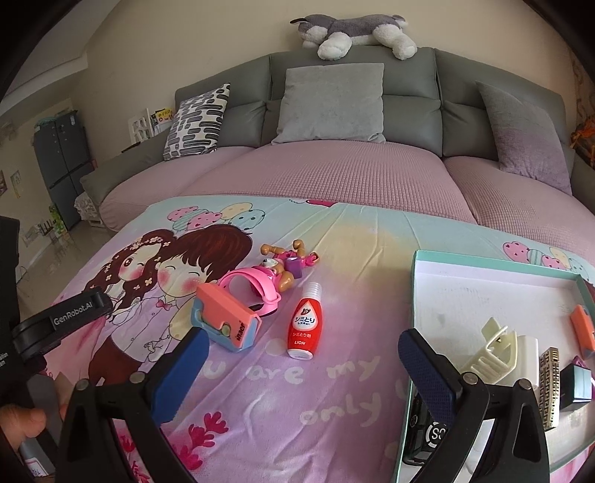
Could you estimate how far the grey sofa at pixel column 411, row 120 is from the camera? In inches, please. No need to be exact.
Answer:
26 in
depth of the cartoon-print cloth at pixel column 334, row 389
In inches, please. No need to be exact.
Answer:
6 in
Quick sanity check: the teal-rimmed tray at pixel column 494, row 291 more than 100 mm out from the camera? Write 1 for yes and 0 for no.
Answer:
1
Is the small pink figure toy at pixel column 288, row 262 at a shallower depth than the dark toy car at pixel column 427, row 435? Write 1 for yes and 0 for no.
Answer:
0
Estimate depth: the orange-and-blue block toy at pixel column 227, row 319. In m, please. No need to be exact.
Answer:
0.18 m
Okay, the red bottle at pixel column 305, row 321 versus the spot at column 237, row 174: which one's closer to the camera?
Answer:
the red bottle at pixel column 305, row 321
